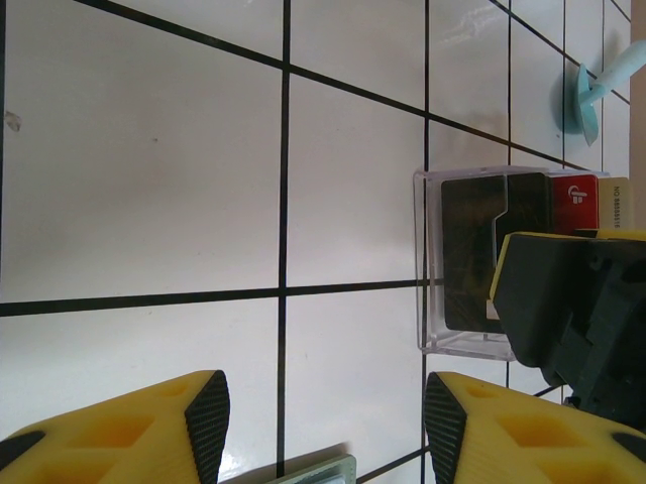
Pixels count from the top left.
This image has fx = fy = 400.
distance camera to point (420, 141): 9.2 inches
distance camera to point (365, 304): 8.1 inches
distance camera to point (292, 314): 7.0 inches
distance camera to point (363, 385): 8.1 inches
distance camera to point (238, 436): 6.4 inches
